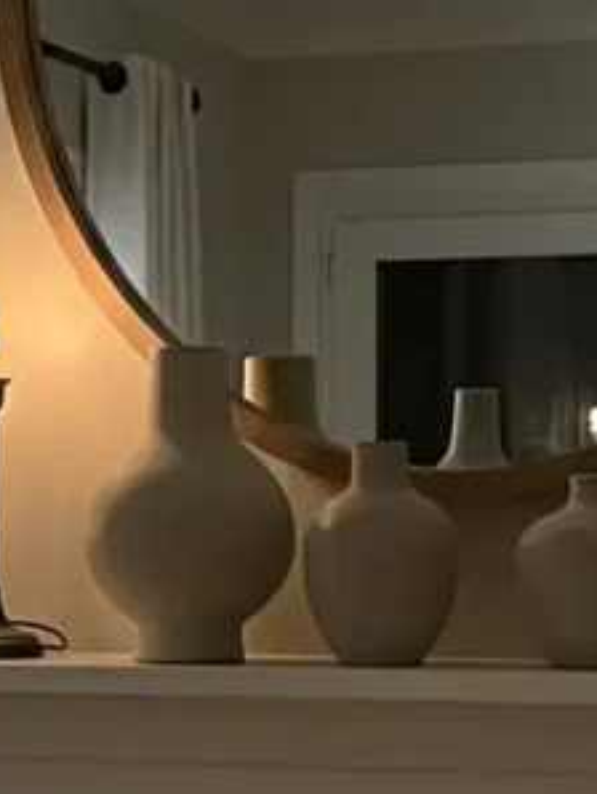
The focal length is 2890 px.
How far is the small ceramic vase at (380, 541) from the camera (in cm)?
237.1
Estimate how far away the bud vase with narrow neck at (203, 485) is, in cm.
243.4
